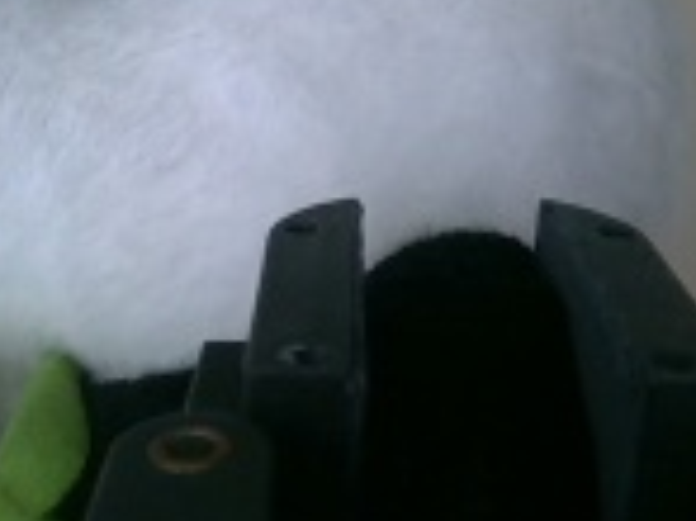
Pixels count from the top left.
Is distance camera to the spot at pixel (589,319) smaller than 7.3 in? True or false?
True.

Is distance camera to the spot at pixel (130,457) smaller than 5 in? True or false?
True.

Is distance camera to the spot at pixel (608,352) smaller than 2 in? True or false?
False.

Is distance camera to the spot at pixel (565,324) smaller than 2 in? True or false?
False.

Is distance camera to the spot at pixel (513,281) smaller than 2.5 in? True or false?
False.

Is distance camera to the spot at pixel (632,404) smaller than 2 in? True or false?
False.

